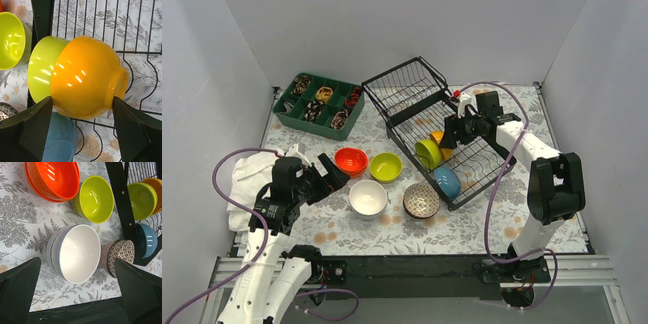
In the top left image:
lens-to-orange bowl at [87, 74] distance (metres): 0.12
farther one between the blue bowl at [60, 138] and the lime-green bowl at [40, 72]: blue bowl
the blue bowl at [60, 138] to the spot at [95, 53] straight line (metres): 0.14
the spot at [28, 151] vs the spot at [144, 103] nearer camera: spot at [28, 151]
